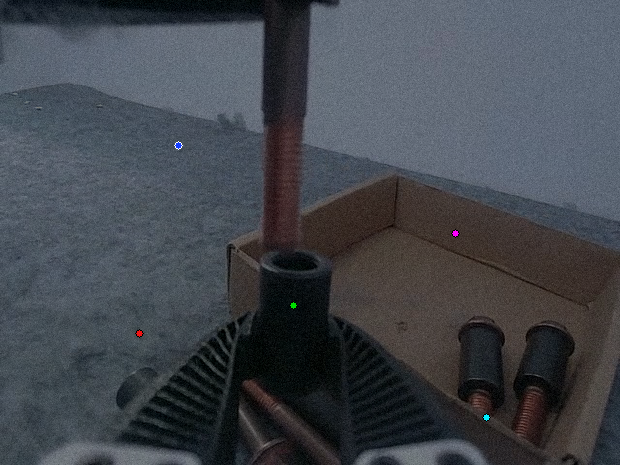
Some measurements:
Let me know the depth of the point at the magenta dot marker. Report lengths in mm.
About 290 mm
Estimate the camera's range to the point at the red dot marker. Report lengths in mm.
About 211 mm
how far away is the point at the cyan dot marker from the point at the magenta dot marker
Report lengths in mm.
About 161 mm
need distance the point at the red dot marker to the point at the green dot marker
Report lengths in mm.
About 135 mm
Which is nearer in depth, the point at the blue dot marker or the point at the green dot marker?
The point at the green dot marker
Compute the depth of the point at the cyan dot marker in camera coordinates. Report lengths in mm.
About 145 mm
